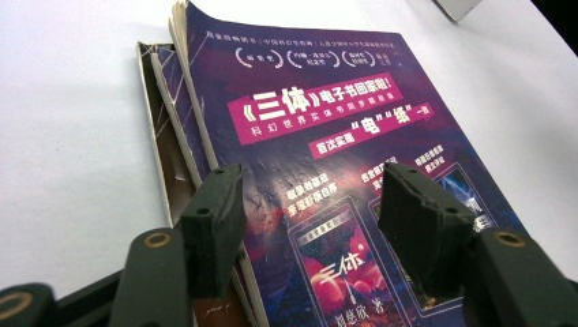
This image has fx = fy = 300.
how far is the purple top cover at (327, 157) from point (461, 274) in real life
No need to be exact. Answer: 9 centimeters
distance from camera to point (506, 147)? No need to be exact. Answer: 27 centimeters
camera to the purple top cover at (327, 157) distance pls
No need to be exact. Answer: 16 centimeters
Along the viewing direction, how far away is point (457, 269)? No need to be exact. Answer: 7 centimeters
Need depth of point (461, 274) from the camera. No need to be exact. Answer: 7 centimeters
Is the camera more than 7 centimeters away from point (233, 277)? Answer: yep
